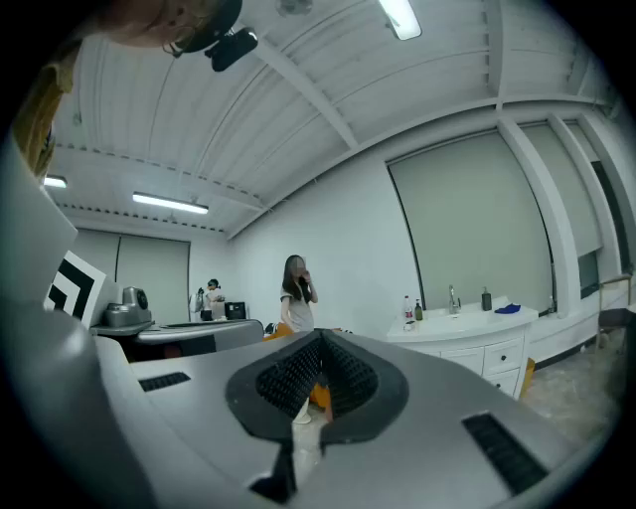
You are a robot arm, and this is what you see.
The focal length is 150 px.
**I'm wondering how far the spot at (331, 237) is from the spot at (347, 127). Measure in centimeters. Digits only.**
135.1

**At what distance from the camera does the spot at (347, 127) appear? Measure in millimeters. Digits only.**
1378

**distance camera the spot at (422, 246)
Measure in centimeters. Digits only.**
143.7

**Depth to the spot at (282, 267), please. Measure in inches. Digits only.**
101.1

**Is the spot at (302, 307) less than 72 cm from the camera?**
No.

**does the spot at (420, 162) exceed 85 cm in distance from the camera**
Yes.

